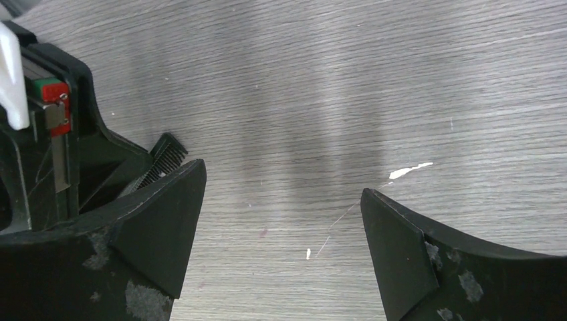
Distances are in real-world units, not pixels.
* **Euclidean the point at column 394, row 152–the point at column 522, row 20:** 9.8cm.
* **the point at column 358, row 257 camera range:** 19.8cm.
* **sensor-to-point at column 293, row 160 distance:** 19.9cm.
* **the point at column 522, row 20 depth (from camera):** 15.8cm.
* **measured depth of the point at column 1, row 182:** 10.4cm.
* **sensor-to-point at column 394, row 152 distance:** 18.3cm.
* **the point at column 140, row 13 camera depth:** 21.0cm.
